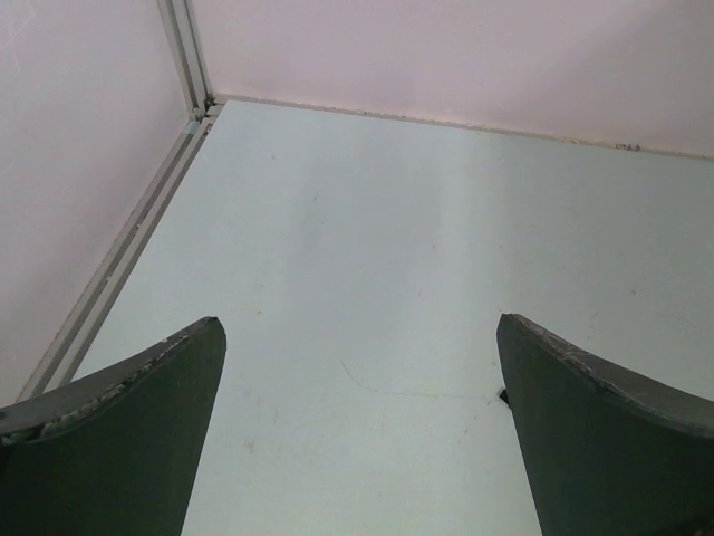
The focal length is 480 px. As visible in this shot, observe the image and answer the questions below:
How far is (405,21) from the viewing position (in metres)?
0.590

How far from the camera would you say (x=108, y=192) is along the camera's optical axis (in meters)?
0.555

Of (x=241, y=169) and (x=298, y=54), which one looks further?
(x=298, y=54)

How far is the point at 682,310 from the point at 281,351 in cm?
41.0

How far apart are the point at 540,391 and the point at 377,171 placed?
1.679 feet

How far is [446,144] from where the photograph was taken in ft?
2.101

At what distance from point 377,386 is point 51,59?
1.392 feet

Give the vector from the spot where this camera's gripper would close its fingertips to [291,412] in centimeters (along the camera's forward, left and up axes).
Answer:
(26.2, 5.7, -10.4)

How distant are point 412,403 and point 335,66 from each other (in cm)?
46.1

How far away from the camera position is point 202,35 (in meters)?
0.650

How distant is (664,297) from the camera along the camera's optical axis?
1.629ft

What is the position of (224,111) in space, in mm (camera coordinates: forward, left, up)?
(663, 182, 216)

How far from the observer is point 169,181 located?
62.9 centimetres

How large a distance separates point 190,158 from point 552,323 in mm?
487

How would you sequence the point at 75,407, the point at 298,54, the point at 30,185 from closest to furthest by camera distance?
the point at 75,407 → the point at 30,185 → the point at 298,54

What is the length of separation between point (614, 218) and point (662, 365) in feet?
0.636

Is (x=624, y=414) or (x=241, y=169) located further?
(x=241, y=169)

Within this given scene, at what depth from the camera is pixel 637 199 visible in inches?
23.12

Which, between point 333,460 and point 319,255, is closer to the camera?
point 333,460

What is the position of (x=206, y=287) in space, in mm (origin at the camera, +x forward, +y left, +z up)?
(488, 152, -20)

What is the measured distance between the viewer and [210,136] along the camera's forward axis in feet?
2.070

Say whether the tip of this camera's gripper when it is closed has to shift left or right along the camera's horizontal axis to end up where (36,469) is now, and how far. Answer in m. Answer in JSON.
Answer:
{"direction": "left", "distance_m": 0.045}

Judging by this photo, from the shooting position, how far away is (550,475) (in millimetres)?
109

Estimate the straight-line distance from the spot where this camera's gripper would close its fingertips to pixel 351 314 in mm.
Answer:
326

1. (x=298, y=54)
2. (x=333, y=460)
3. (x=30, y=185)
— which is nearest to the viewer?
(x=333, y=460)

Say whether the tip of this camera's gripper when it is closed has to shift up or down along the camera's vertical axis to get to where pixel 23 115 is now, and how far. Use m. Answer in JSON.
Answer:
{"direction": "up", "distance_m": 0.153}

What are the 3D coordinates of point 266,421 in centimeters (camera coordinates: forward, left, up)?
(40.6, 7.7, -13.0)
